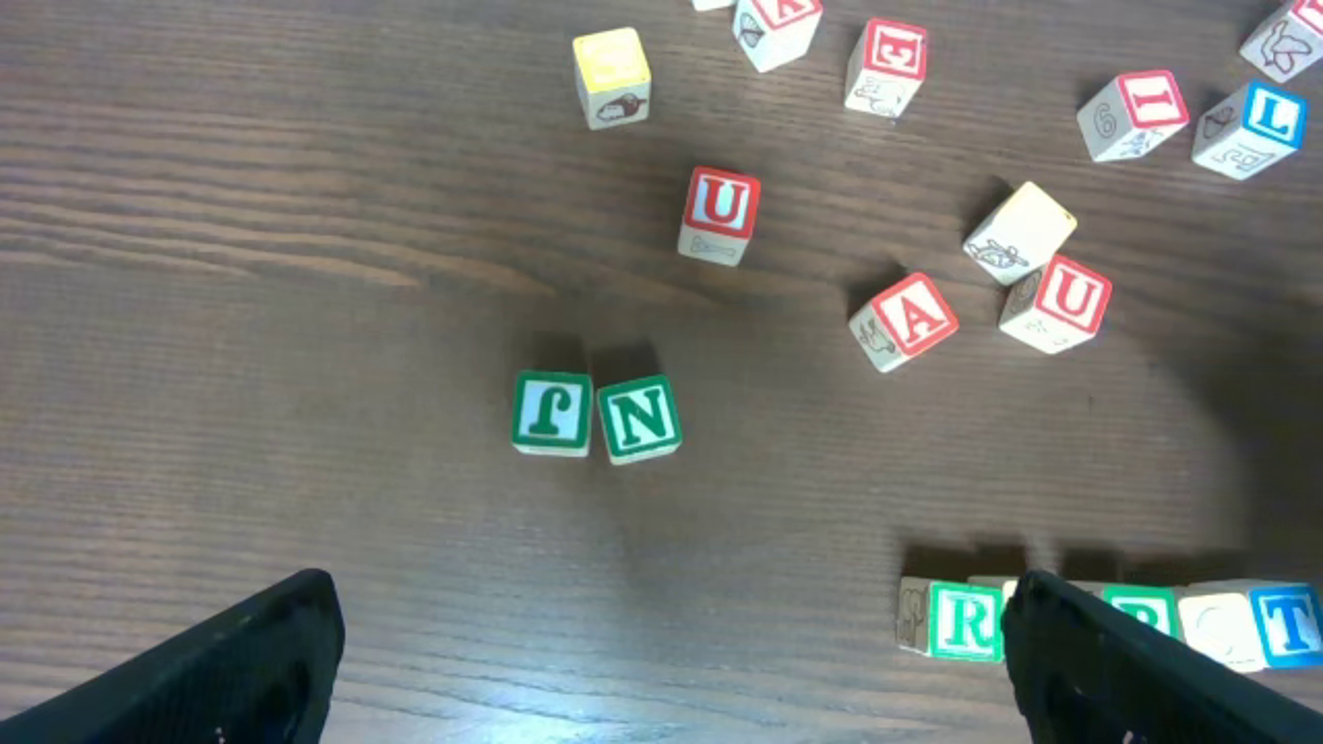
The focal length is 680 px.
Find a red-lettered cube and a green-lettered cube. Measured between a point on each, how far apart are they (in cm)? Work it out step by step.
Red-lettered cube: at (902, 323), depth ≈ 28.5 cm
Green-lettered cube: at (552, 393), depth ≈ 26.8 cm
Difference in the image plane ≈ 14.8 cm
Depth difference = 28.5 - 26.8 = 1.7 cm
Straight-line distance = √(difference in the image plane² + depth difference²) = √(14.8² + 1.7²) = 14.9 cm
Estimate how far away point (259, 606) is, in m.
0.079
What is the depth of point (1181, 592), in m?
0.275
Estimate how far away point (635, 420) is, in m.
0.268
